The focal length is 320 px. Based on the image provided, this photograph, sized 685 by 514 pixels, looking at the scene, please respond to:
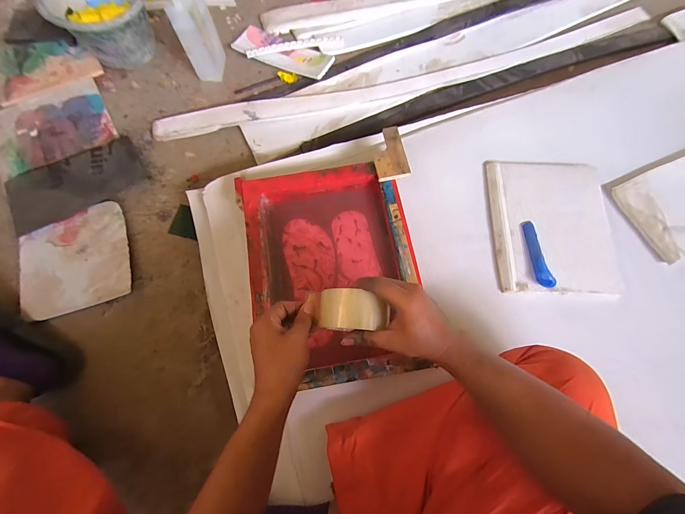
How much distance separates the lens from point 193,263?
0.697 m

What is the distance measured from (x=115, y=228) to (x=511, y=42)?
109.5cm

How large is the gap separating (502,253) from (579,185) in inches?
8.60

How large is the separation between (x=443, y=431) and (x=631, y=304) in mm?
465

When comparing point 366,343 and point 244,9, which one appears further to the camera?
point 244,9

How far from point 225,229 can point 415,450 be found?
52.1 centimetres

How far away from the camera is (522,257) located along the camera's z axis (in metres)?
0.613

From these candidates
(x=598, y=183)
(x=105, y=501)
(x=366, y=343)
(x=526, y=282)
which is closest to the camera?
(x=366, y=343)

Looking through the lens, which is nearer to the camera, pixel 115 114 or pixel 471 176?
pixel 471 176

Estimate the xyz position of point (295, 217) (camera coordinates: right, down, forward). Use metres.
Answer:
(-0.096, -0.081, 0.654)

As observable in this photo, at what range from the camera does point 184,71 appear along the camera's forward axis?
0.833m

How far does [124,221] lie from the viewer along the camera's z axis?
0.711 meters

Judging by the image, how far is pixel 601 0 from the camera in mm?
891

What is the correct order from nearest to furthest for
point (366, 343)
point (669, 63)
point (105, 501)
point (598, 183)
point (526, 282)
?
point (366, 343) < point (105, 501) < point (526, 282) < point (598, 183) < point (669, 63)

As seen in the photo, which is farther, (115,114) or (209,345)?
(115,114)

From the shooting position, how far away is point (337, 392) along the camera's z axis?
0.566 metres

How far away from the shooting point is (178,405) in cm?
61.1

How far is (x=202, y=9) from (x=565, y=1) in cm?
96.7

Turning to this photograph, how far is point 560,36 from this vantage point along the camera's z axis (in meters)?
0.861

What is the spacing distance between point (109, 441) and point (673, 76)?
145.8 cm

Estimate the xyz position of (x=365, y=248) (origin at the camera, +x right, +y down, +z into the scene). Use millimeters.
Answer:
(45, -17, 633)

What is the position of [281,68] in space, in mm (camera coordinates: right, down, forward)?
(-161, -498, 838)

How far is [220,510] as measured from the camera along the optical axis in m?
0.299
